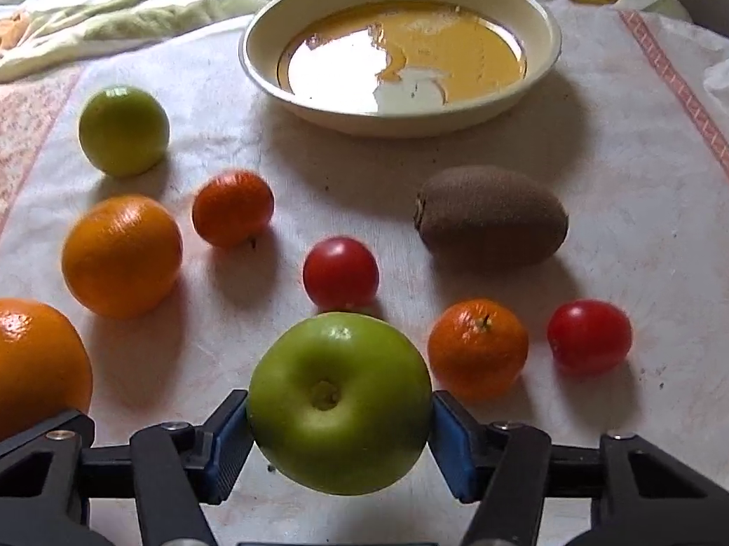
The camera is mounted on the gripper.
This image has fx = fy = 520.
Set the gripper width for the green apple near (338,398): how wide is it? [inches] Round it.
Approximately 2 inches.
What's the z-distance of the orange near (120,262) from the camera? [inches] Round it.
8 inches.
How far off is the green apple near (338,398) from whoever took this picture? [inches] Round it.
I'd say 5 inches.
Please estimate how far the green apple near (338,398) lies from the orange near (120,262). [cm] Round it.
Just about 14 centimeters.
